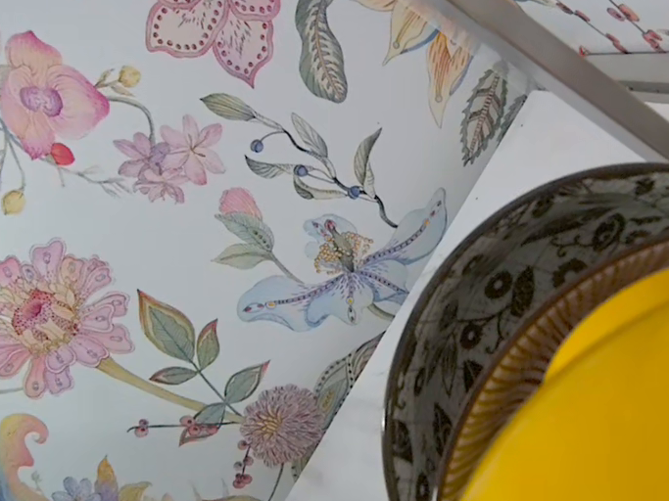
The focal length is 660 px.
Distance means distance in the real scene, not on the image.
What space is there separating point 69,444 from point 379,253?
36.7cm

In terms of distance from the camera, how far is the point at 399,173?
2.172ft

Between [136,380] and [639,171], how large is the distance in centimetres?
65.0

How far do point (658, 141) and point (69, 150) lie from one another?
0.580 m

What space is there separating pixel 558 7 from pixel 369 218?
10.58 inches

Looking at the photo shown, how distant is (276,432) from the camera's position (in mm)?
731

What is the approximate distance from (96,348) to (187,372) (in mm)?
90

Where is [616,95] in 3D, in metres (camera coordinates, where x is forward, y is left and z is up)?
(0.180, -0.083, 0.043)

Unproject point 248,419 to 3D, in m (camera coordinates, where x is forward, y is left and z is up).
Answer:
(0.727, 0.085, -0.166)

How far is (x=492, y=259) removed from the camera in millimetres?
140

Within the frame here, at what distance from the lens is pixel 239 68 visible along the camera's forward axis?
0.634 meters

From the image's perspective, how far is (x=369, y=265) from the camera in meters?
0.687

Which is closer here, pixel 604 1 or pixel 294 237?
pixel 604 1

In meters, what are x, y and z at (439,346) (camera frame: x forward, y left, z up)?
(0.141, -0.024, -0.019)

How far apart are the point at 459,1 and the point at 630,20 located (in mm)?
316

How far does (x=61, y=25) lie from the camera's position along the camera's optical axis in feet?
2.042

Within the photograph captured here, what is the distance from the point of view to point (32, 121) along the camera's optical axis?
645 mm

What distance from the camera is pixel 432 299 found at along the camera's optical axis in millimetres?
143

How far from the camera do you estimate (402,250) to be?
0.682 m

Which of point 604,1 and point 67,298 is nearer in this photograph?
point 604,1
